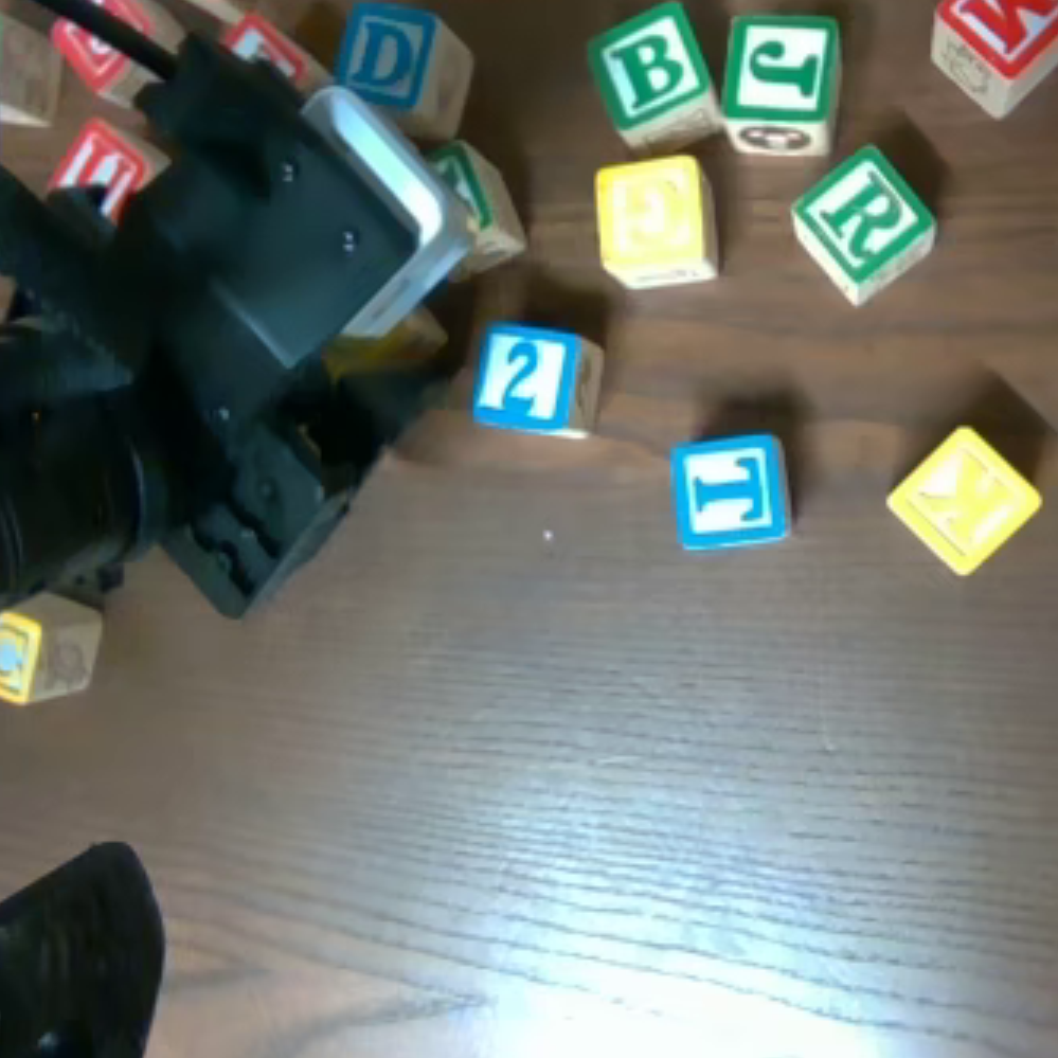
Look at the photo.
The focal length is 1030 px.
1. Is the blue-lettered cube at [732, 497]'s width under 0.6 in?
Nope.
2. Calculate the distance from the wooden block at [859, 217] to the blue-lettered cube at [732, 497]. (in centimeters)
The distance is about 8.5 cm.
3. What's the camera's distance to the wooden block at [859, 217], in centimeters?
Roughly 28.5 cm from the viewpoint.
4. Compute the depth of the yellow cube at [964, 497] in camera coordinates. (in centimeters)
Somewhere near 28.1 cm.
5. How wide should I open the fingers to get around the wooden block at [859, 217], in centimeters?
Approximately 3.1 cm.
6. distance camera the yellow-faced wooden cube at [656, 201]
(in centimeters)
It's roughly 29.8 cm from the lens.
